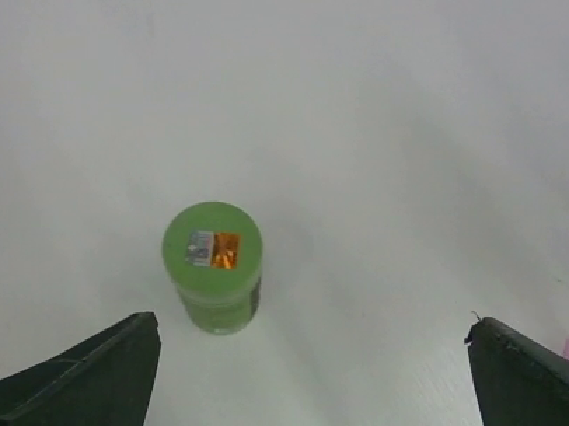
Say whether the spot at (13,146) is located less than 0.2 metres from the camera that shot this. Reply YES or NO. NO
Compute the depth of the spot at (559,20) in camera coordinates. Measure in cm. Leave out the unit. 48.0
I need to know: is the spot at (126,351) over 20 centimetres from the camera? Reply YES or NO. NO
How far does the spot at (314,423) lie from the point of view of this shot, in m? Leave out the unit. 0.339
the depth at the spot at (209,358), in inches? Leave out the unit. 13.9
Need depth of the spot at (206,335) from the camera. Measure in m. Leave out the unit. 0.358
